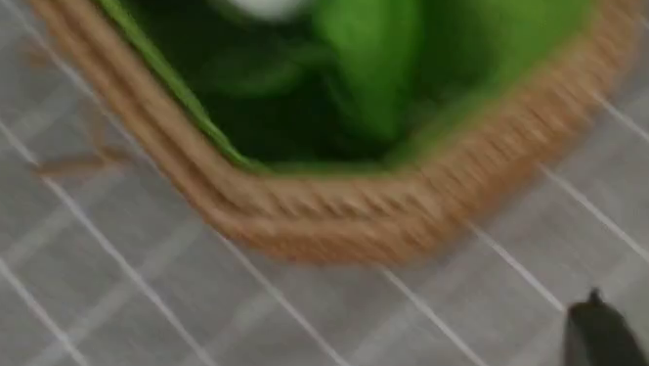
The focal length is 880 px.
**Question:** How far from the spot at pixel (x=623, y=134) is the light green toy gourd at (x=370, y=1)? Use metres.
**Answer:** About 0.13 m apart.

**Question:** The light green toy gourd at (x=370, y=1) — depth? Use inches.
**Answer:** I'd say 13 in.

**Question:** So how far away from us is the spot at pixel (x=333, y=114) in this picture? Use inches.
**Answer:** About 14 in from the camera.

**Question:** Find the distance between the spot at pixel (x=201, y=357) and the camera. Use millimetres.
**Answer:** I'd say 379 mm.

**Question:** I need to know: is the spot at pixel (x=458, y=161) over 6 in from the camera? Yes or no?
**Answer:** Yes.

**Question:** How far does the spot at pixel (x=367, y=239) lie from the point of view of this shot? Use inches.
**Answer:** Somewhere near 10 in.

